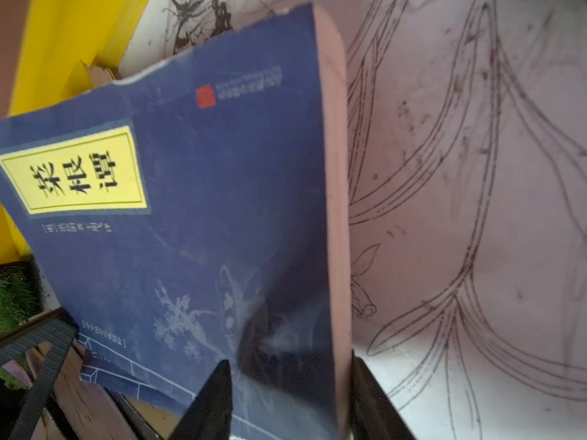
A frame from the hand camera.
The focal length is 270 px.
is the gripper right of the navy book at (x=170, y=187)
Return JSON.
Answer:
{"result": true}
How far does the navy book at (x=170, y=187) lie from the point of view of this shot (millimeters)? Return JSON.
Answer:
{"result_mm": 99}
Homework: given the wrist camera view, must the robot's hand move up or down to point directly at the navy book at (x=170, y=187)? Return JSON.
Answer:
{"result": "up"}
